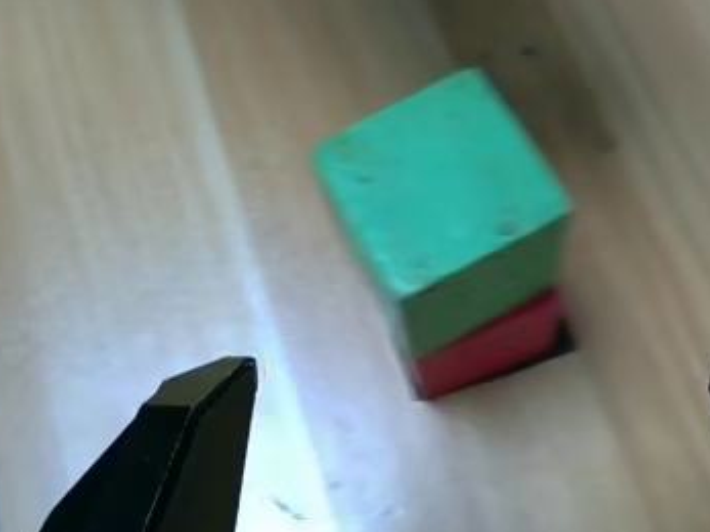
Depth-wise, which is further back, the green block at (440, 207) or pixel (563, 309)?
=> Farther: pixel (563, 309)
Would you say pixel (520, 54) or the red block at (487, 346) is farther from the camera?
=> I'd go with pixel (520, 54).
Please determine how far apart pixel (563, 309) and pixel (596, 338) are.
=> Close to 0.5in.
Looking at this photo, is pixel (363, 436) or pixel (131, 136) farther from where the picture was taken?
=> Pixel (131, 136).
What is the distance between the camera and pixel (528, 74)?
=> Maybe 10.9in.
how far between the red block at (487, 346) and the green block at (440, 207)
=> roughly 2.1in
